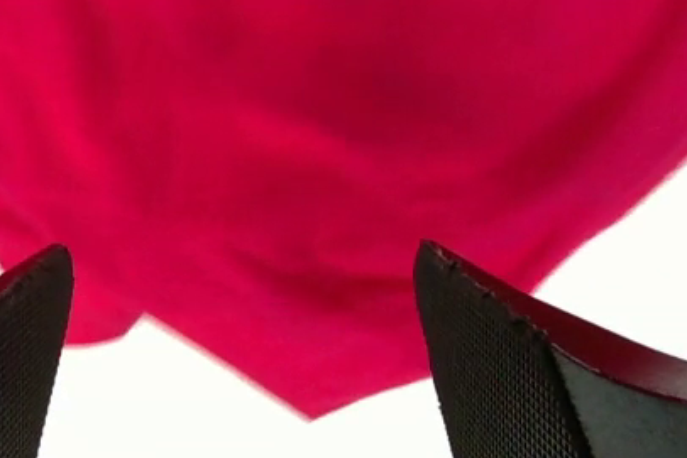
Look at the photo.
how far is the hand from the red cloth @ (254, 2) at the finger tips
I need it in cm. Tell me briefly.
Around 7.6 cm to the red cloth @ (254, 2).
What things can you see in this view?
I can see a pinkish-red cloth on a white surface, along with the gripper's two dark fingers.
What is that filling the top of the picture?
It looks like a piece of soft, pinkish-red cloth.
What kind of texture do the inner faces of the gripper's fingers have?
They have a fine, bumpy grid-like texture.
